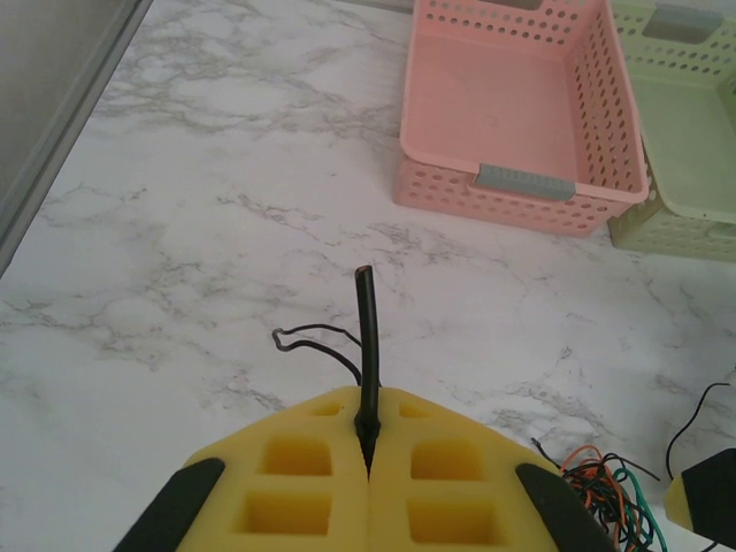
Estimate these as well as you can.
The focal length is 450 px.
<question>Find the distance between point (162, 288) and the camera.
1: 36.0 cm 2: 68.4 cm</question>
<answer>1</answer>
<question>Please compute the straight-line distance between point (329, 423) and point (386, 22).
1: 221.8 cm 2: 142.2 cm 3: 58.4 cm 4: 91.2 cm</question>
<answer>3</answer>
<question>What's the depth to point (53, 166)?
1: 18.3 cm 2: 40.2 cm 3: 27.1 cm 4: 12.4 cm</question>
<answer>2</answer>
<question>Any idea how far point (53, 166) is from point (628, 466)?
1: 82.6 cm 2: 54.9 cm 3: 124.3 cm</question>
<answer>2</answer>
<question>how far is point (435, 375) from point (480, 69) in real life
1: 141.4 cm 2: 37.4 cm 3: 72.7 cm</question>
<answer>2</answer>
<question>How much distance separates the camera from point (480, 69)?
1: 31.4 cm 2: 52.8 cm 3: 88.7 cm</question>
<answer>2</answer>
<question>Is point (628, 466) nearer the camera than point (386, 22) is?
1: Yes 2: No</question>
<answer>1</answer>
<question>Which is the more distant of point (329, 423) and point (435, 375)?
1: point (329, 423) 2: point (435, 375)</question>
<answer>2</answer>
